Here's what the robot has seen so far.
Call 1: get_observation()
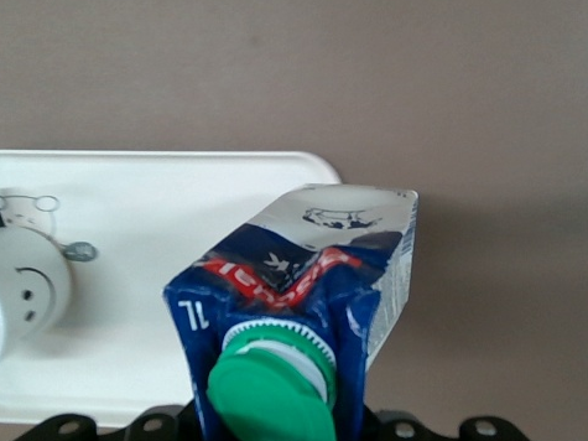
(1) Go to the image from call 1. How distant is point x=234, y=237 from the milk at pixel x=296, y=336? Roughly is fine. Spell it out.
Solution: Six centimetres
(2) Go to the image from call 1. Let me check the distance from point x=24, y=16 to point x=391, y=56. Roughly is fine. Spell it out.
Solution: Twenty-seven centimetres
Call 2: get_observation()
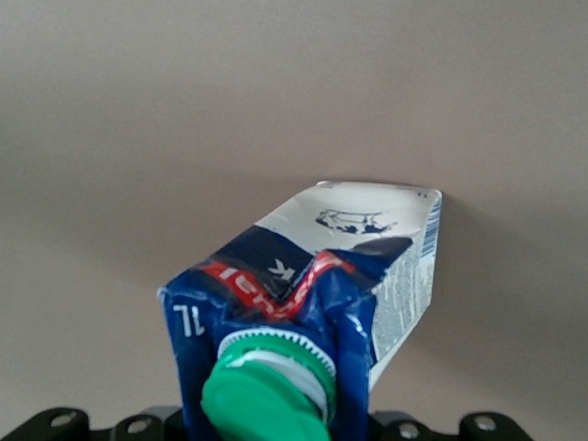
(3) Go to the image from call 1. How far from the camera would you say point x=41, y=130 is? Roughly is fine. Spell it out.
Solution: Thirty-seven centimetres
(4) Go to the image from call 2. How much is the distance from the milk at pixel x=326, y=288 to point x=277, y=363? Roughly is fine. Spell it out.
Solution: Three centimetres
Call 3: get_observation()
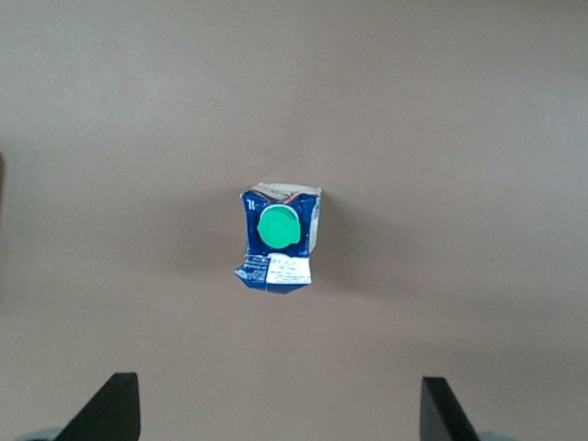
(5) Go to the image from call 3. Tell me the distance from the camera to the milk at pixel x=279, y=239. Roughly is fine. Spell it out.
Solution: Thirty-eight centimetres
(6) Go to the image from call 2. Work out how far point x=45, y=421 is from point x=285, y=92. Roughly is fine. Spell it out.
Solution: Twenty-three centimetres
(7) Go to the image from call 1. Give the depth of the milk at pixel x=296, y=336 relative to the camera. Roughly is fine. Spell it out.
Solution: Eleven centimetres
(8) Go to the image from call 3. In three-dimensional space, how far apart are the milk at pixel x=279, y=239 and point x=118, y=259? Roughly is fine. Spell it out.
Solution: Twenty-nine centimetres
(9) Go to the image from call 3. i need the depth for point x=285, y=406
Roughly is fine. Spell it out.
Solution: Sixty centimetres
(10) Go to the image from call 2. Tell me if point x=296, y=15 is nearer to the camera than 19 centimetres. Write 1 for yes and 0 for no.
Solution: 0
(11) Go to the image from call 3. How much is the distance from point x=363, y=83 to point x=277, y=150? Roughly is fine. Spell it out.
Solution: Thirteen centimetres
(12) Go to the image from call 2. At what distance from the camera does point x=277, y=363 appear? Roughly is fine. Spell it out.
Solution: Eleven centimetres
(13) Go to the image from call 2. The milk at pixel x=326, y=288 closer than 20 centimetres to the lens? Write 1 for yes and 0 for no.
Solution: 1
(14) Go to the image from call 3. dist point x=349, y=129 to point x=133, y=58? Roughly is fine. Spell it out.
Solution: Twenty-seven centimetres
